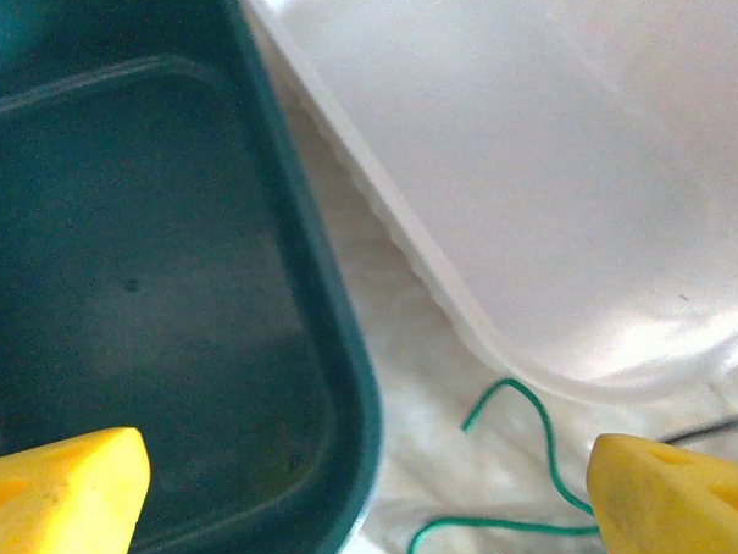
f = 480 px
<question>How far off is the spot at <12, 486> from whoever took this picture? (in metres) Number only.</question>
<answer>0.071</answer>
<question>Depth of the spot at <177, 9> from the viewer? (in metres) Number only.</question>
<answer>0.200</answer>
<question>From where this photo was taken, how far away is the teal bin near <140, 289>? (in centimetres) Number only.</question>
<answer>20.2</answer>
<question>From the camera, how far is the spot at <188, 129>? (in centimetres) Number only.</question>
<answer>22.3</answer>
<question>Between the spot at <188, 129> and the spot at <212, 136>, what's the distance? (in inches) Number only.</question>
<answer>0.5</answer>
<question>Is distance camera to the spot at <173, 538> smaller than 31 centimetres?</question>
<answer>yes</answer>
